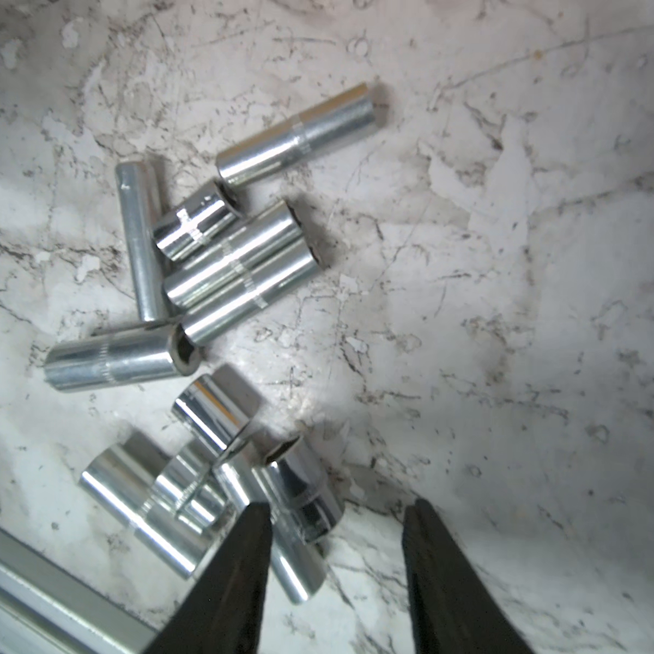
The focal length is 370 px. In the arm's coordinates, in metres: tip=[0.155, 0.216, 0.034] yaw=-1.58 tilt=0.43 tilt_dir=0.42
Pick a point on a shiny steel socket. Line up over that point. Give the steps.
Shiny steel socket: pixel (337, 121)
Going straight down, the gripper lands at: (356, 475)
Error right in the picture ≈ -0.005 m
Error up in the picture ≈ 0.102 m
Picture right, in the arm's axes = (cos(yaw), sin(yaw)) = (cos(-1.58), sin(-1.58)) = (-0.009, -1.000)
Picture up, in the arm's axes = (-sin(yaw), cos(yaw)) = (1.000, -0.009)
Move = error right × picture right + error up × picture up = -0.005 × (-0.009, -1.000) + 0.102 × (1.000, -0.009) = (0.102, 0.004) m
New position = tip + move = (0.155, 0.216) + (0.102, 0.004) = (0.257, 0.220) m
Distance to move = √(0.102² + 0.004²) = 0.102 m
Already lined up (within 0.02 m)? 0.102 ≥ 0.02, so no
